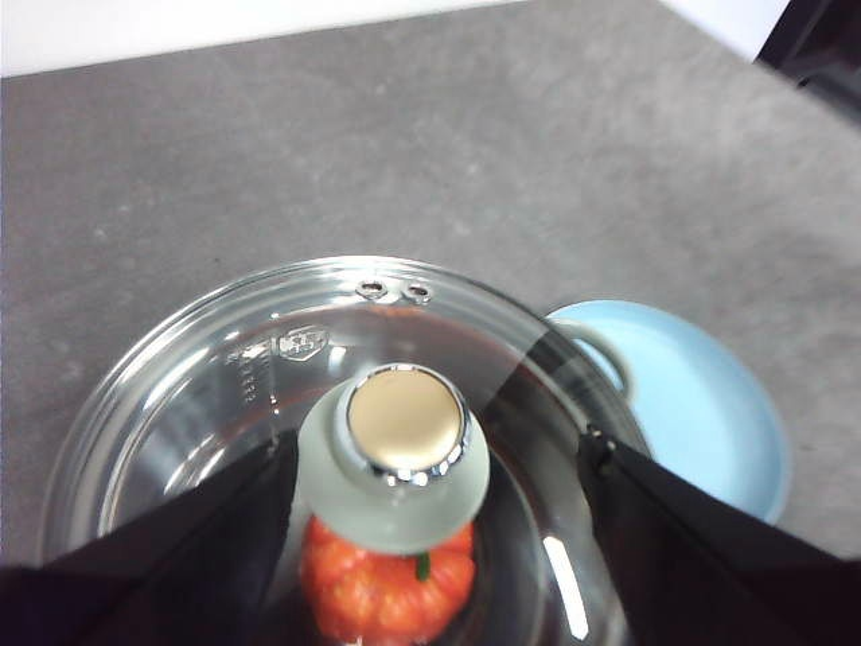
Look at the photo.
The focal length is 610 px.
On which side of the blue plate near (709, 423) does the gripper appear in the picture, right or left? Format: JSON
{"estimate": "left"}
From the camera's view, to reach the blue plate near (709, 423), which way must the lid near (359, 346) travel horizontally? Format: JSON
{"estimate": "right"}
fingertips short of the lid after moving the gripper 10in forward? Format: JSON
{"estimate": false}
Which way, closer to the camera or farther from it, must the blue plate near (709, 423) be carried to arrive at the lid? Format: JSON
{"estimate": "closer"}
